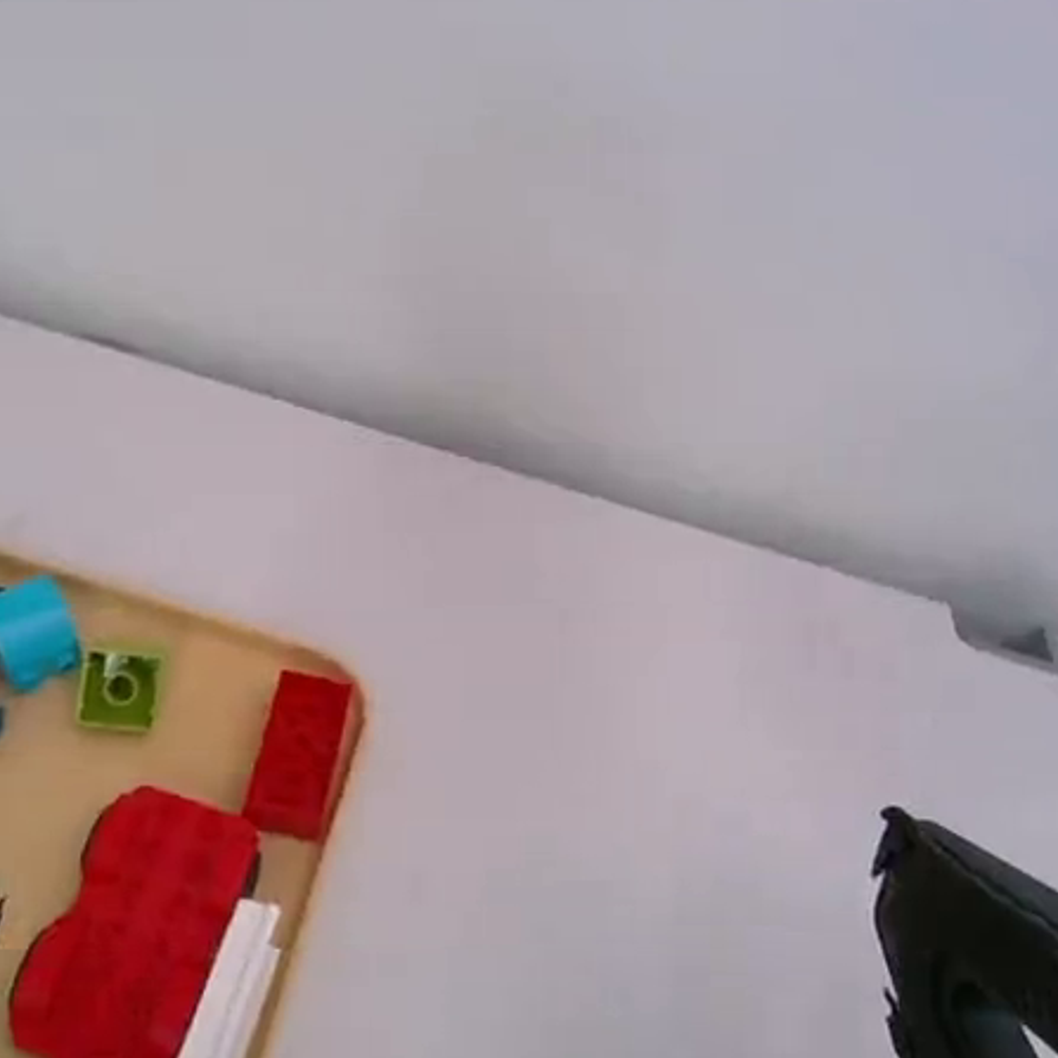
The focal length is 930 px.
how big is the red block at (289, 782) lengthwise
Answer in cm.
Answer: approx. 6.5 cm
For a 7 cm opening, is the red block at (289, 782) narrow enough?
Answer: yep
Calculate the distance from the tan tray at (31, 791) to the red block at (289, 782). Answer in cm.
Answer: approx. 10.2 cm
